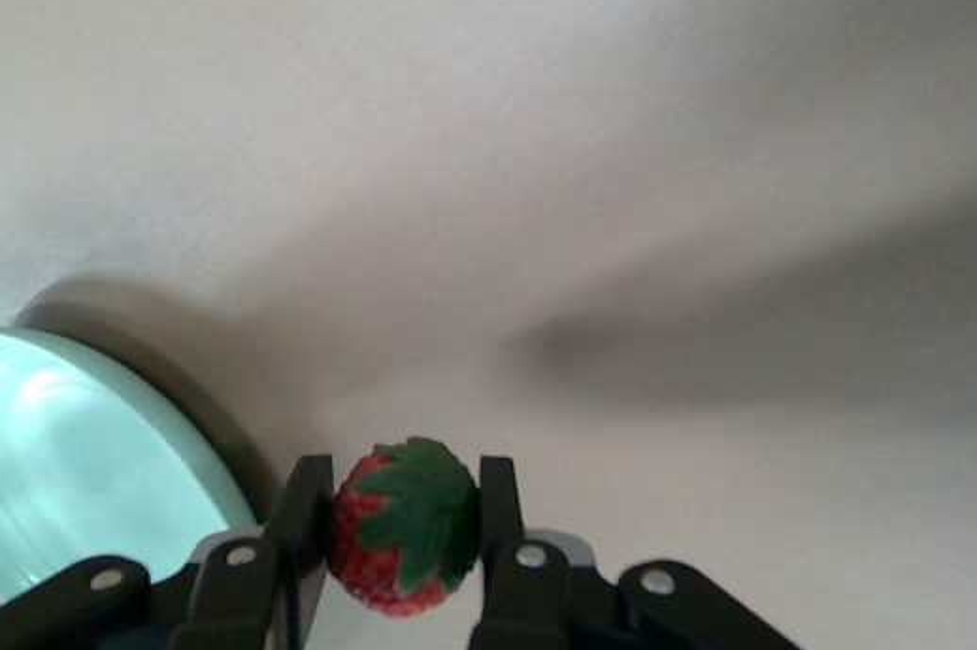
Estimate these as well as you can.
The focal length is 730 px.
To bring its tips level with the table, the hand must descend 67 millimeters.
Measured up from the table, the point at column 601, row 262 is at 0 millimeters.
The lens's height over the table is 177 millimeters.
